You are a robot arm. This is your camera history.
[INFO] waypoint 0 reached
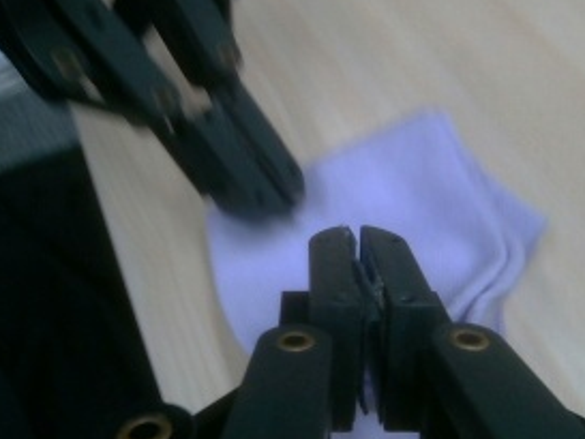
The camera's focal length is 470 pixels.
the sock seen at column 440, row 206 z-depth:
15.4 cm
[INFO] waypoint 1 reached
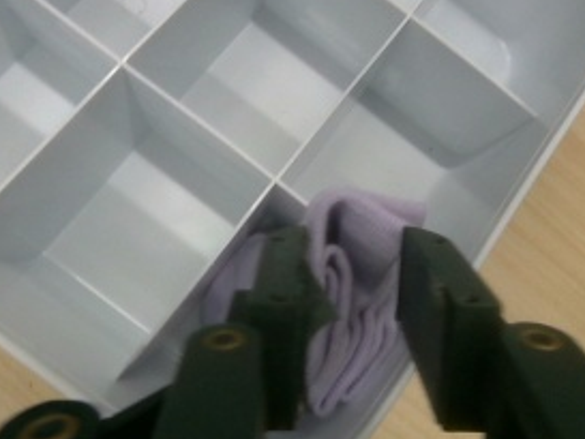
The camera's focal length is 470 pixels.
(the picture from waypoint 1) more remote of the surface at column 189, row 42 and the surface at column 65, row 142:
the surface at column 189, row 42
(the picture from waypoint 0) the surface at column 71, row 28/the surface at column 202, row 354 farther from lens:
the surface at column 202, row 354
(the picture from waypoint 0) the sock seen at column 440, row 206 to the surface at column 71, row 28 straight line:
11.6 cm
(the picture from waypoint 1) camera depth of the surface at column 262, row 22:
21.6 cm
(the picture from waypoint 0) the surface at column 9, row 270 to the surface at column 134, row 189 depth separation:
10.6 cm
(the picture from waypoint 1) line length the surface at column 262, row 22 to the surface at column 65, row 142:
11.1 cm
